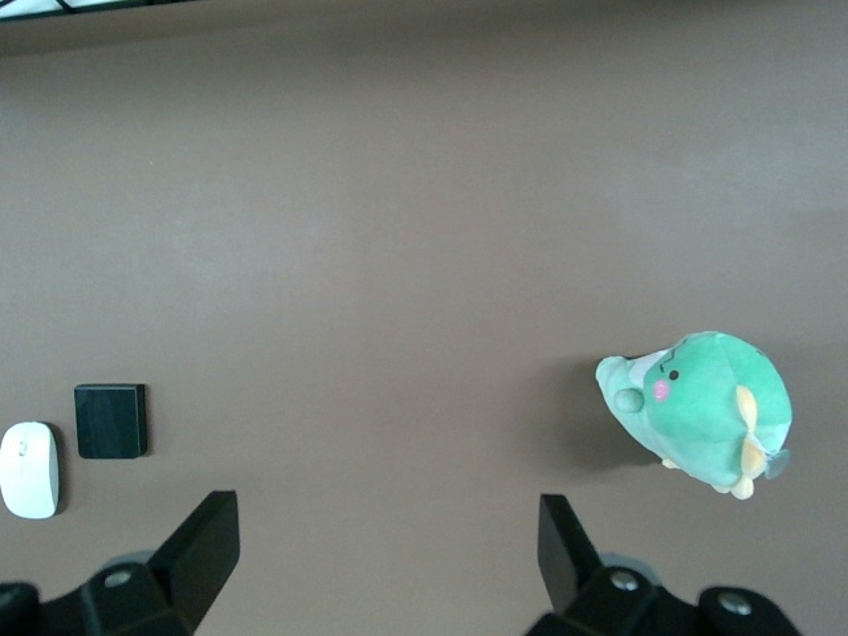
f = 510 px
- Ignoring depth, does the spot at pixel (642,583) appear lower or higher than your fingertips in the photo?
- Lower.
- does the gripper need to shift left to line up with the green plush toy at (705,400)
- No.
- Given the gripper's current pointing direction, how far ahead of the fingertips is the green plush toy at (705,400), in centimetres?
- 22.0 cm.
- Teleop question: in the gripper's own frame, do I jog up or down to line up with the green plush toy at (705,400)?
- Down.
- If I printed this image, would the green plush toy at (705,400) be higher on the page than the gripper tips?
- Yes.
